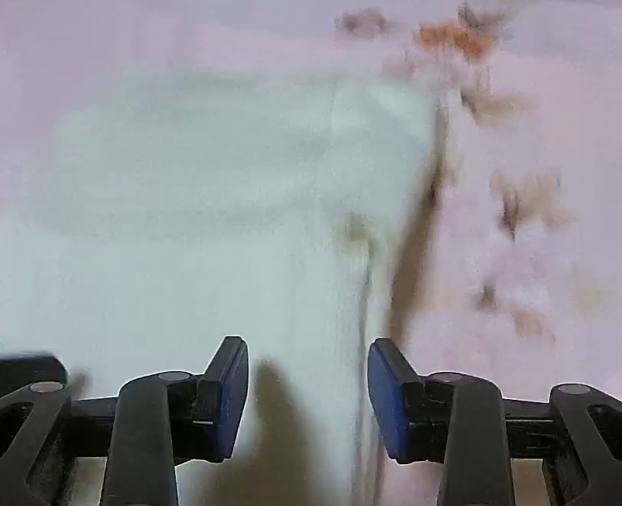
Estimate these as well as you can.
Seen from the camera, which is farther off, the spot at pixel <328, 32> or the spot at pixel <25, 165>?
The spot at pixel <328, 32>.
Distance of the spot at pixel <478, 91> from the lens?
Around 30.8 cm.
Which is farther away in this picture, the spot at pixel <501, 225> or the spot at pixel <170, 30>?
The spot at pixel <170, 30>.
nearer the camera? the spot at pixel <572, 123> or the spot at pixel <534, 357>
The spot at pixel <534, 357>.
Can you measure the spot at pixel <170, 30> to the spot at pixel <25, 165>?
Around 16.4 cm.
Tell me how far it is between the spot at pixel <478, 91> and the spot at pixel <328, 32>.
Around 11.7 cm.
